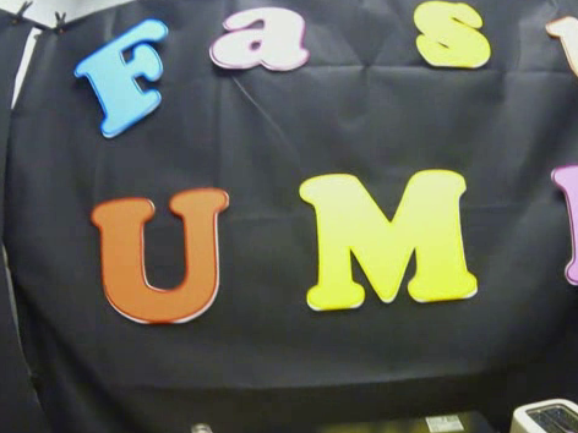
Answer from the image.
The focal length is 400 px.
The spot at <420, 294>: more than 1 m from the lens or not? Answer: No
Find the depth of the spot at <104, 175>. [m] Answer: Its depth is about 0.780 m.
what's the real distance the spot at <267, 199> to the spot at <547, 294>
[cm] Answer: The distance is about 60.1 cm.
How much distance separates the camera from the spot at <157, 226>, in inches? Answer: Roughly 29.6 in.
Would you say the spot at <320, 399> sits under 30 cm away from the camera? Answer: No
